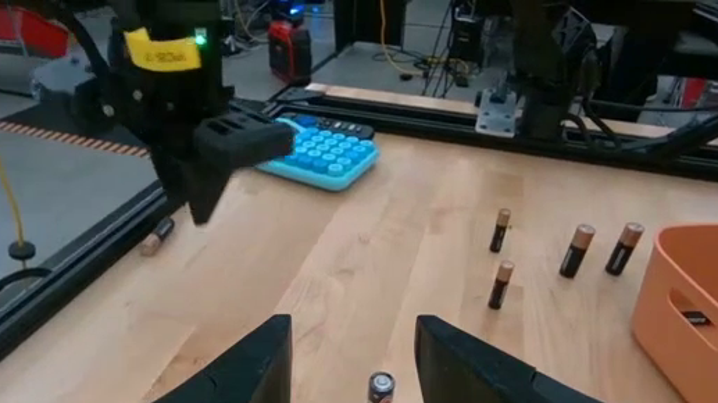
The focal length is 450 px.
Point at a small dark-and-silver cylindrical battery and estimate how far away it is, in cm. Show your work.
Location: (585, 231)
Edge pixels: (565, 277), (588, 225)
Size in the image = √((588 − 565)² + (277 − 225)²) = 57 px
Physical size ≈ 5.0 cm
Distance from the camera = focal length × physical size / size in the image = 450 × 5.0 / 57 = 39.5 cm
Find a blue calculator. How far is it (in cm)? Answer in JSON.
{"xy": [332, 159], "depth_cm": 51.8}
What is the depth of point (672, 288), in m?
0.287
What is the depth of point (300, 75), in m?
3.504
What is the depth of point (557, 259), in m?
0.418
